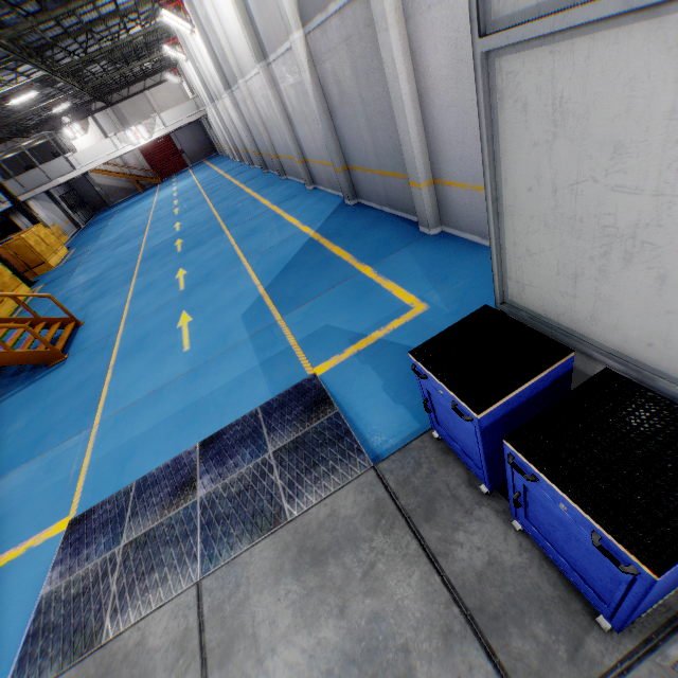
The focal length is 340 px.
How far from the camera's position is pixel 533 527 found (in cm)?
234

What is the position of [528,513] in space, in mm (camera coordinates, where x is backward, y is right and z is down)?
(-2324, 1296, 1195)

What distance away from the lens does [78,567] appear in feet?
13.1

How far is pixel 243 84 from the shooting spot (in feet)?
46.7

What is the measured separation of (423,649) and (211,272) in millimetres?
9983

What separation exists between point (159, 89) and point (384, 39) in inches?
1737

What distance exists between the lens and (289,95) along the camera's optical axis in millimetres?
10672

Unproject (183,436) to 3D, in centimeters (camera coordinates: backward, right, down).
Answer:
(-518, -237, 150)

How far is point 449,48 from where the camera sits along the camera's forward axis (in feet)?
15.2

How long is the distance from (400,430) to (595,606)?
2.12m

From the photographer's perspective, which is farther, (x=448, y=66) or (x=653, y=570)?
(x=448, y=66)

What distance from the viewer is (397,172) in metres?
7.44

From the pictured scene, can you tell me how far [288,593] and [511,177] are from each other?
12.0 ft

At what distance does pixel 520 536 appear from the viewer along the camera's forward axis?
8.59 feet

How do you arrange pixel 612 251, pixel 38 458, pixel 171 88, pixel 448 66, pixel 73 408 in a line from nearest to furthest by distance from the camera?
pixel 612 251 → pixel 448 66 → pixel 38 458 → pixel 73 408 → pixel 171 88

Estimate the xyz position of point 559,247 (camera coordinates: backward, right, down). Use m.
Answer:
(-2.19, 1.43, -0.59)

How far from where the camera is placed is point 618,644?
6.75 ft

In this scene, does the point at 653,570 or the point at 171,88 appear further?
the point at 171,88

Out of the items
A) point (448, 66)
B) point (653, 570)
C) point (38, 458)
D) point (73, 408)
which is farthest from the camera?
point (73, 408)

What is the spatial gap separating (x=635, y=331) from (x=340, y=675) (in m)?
3.02

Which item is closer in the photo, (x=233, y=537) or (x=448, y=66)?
(x=233, y=537)

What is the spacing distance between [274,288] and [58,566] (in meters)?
5.77

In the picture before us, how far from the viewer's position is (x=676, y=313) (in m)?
1.77
